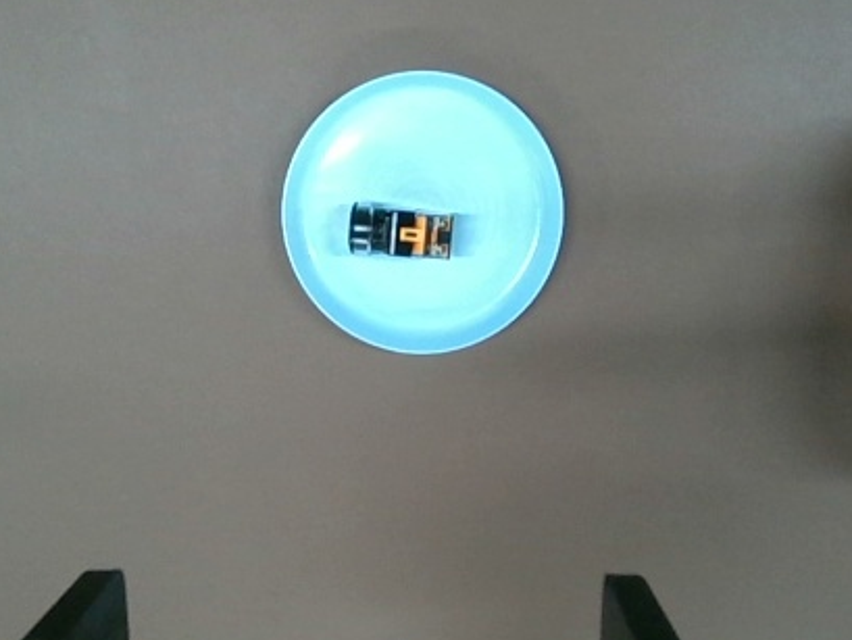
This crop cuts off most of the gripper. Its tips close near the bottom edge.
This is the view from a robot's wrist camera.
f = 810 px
**How far must the end effector move forward until its tips are level with the light blue plate at (434, 142)?**
38.3 cm

**Sideways distance, fingertips to the light blue plate at (434, 142)?**
Right by 2.2 cm

